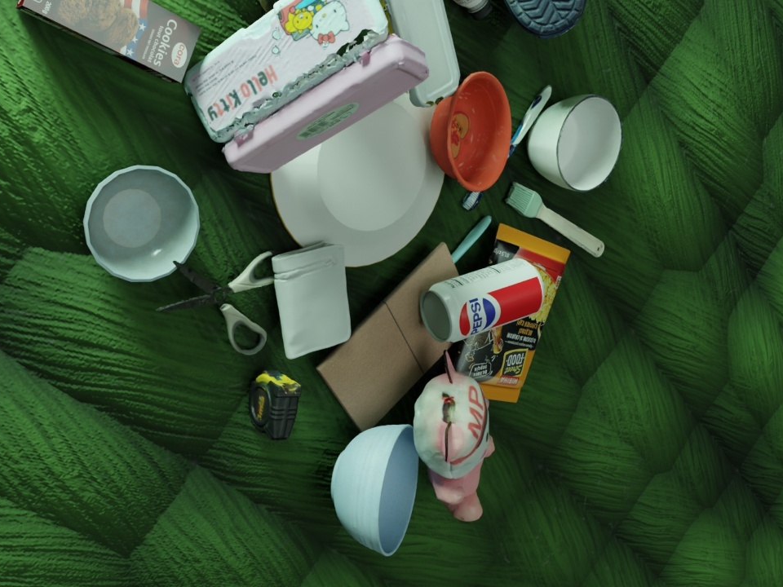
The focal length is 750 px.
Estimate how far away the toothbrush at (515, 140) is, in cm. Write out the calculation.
Edge pixels: (551, 86), (464, 209)
True size across the view ~ 18.3 cm
Size in the image = sqrt((551 - 464)**2 + (209 - 86)**2) = 151 px
Distance = focal length * true size / size in the image = 750 * 18.3 / 151 = 90.9 cm
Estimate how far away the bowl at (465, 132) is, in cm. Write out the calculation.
Edge pixels: (471, 73), (471, 191)
True size across the view ~ 13.3 cm
Size in the image = 191 - 73 = 118 px
Distance = focal length * true size / size in the image = 750 * 13.3 / 118 = 84.5 cm
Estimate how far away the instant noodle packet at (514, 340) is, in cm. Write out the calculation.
Edge pixels: (539, 238), (486, 397)
True size across the view ~ 21.8 cm
Size in the image = sqrt((539 - 486)**2 + (397 - 238)**2) = 168 px
Distance = focal length * true size / size in the image = 750 * 21.8 / 168 = 97.3 cm
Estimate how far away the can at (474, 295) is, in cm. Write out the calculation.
Edge pixels: (421, 320), (542, 280)
True size across the view ~ 14.8 cm
Size in the image = sqrt((542 - 421)**2 + (320 - 280)**2) = 127 px
Distance = focal length * true size / size in the image = 750 * 14.8 / 127 = 87.4 cm
